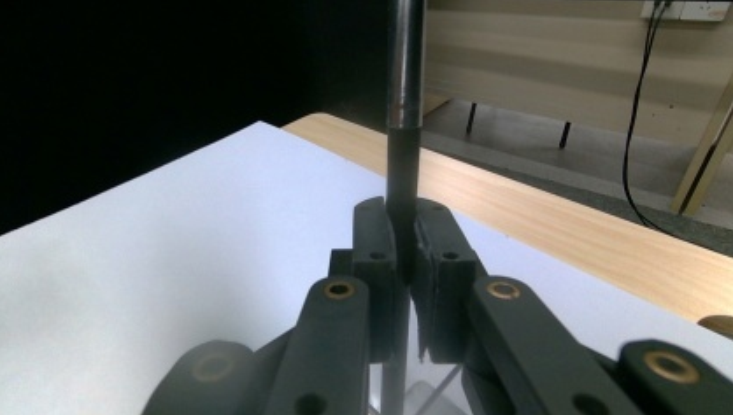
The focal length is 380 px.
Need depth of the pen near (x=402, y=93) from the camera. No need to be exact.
It's about 9 cm away.
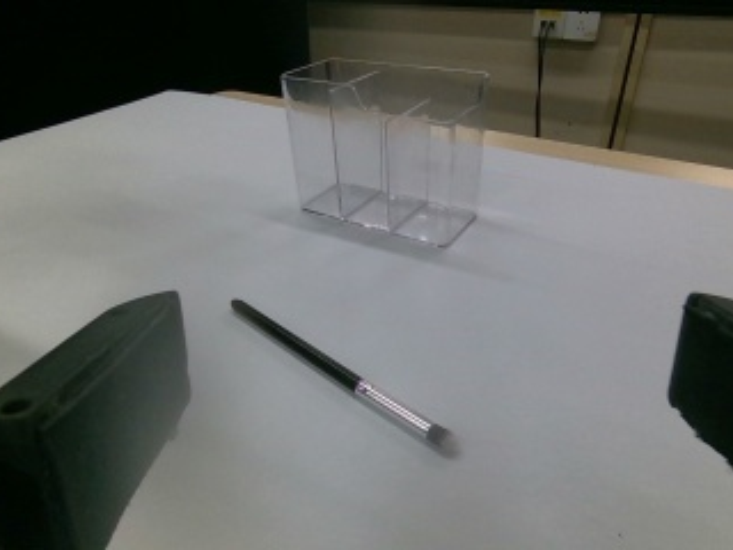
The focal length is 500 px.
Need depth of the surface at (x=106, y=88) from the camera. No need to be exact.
It's about 99 cm away.
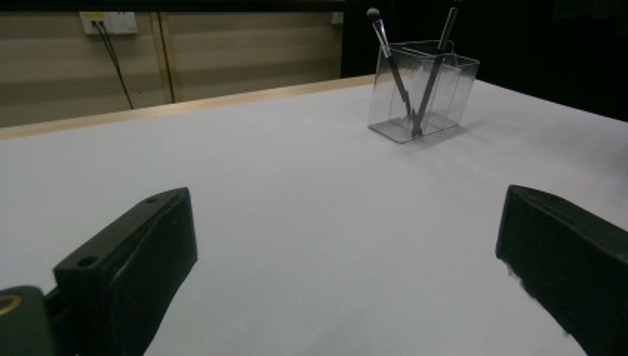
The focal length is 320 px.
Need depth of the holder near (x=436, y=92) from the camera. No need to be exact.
It's about 37 cm away.
